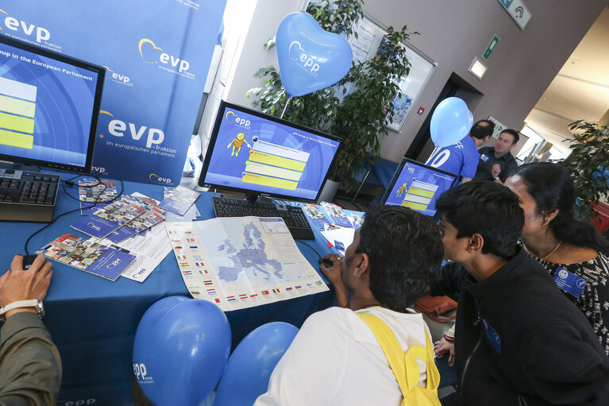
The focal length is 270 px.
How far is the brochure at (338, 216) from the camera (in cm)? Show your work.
Endpoints: (320, 203), (352, 227)
Physical size ≈ 27.1 cm
Apparent size = √((352 - 320)² + (227 - 203)²) = 40 px
Depth = focal length × physical size / apparent size = 270 × 27.1 / 40 = 182.9 cm
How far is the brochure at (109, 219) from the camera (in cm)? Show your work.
Endpoints: (83, 233), (142, 200)
Physical size ≈ 24.3 cm
Apparent size = √((142 - 83)² + (233 - 200)²) = 68 px
Depth = focal length × physical size / apparent size = 270 × 24.3 / 68 = 96.5 cm
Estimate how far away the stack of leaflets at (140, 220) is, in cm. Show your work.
Endpoints: (144, 197), (117, 243)
Physical size ≈ 20.5 cm
Apparent size = √((144 - 117)² + (243 - 197)²) = 53 px
Depth = focal length × physical size / apparent size = 270 × 20.5 / 53 = 104.4 cm
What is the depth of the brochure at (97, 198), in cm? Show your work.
Endpoints: (78, 193), (119, 193)
Physical size ≈ 16.7 cm
Apparent size = 119 - 78 = 41 px
Depth = focal length × physical size / apparent size = 270 × 16.7 / 41 = 110.0 cm
